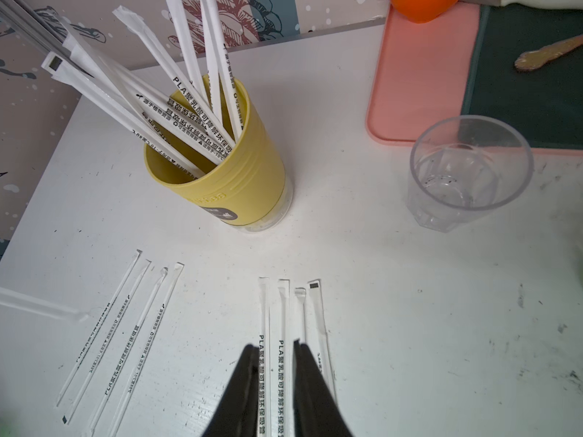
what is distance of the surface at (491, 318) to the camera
It's about 25.1 cm away.
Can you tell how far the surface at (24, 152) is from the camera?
56.0 cm from the camera.
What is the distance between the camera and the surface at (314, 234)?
About 32.2 cm.
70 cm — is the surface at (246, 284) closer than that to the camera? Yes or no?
Yes.
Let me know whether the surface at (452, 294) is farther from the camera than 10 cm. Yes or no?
Yes.
